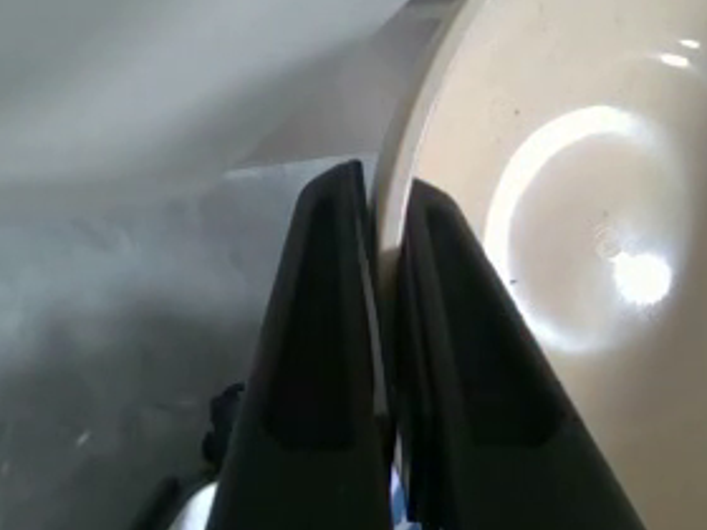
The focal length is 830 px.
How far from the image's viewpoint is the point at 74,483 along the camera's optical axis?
0.72 m

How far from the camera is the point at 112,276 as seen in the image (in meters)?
0.75

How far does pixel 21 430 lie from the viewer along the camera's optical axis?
2.305ft

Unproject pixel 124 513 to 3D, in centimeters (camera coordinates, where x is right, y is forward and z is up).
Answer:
(-20.4, 73.5, -22.2)

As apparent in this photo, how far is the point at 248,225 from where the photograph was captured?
2.697 ft

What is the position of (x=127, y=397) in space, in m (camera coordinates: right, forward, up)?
(-0.205, 0.747, -0.120)

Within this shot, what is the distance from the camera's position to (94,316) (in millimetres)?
742

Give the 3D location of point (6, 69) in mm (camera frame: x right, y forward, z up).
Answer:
(-120, 279, 68)

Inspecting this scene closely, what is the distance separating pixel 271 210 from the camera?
83.5 cm

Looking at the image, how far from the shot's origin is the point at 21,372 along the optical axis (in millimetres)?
708

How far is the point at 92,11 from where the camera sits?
0.25 meters

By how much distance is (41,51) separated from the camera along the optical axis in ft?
0.89
